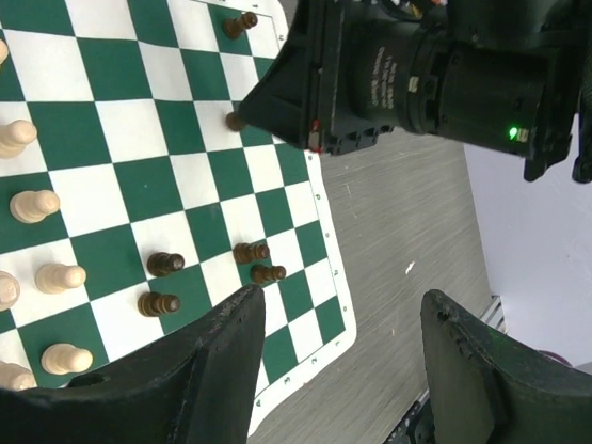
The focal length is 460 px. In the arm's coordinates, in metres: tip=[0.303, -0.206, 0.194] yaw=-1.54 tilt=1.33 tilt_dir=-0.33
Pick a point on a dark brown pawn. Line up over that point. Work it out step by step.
Dark brown pawn: at (155, 303)
Spot straight below the gripper: (77, 320)
Gap right in the picture: about 0.037 m
Gap up in the picture: about 0.012 m
Picture right, in the arm's axes = (cos(yaw), sin(yaw)) = (cos(-1.54), sin(-1.54)) = (0.031, -1.000)
Picture up, in the arm's axes = (-sin(yaw), cos(yaw)) = (1.000, 0.031)
Move = gap right * picture right + gap up * picture up = 0.037 * (0.031, -1.000) + 0.012 * (1.000, 0.031) = (0.013, -0.037) m
Target = tip + move = (0.303, -0.206) + (0.013, -0.037) = (0.316, -0.243) m
Length of the move = sqrt(0.013^2 + (-0.037)^2) = 0.039 m
Lined up before the move (within 0.02 m)? 0.039 >= 0.02, so no
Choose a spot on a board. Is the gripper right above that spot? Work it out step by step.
Board: at (127, 75)
Spot straight below the gripper: (77, 320)
Gap right in the picture: about 0.005 m
Gap up in the picture: about 0.152 m
Picture right, in the arm's axes = (cos(yaw), sin(yaw)) = (cos(-1.54), sin(-1.54)) = (0.031, -1.000)
Picture up, in the arm's axes = (-sin(yaw), cos(yaw)) = (1.000, 0.031)
Move = gap right * picture right + gap up * picture up = 0.005 * (0.031, -1.000) + 0.152 * (1.000, 0.031) = (0.152, 0.000) m
Target = tip + move = (0.303, -0.206) + (0.152, 0.000) = (0.455, -0.206) m
Length of the move = sqrt(0.152^2 + 0.000^2) = 0.152 m
Lined up (within 0.02 m)? 0.152 >= 0.02, so no
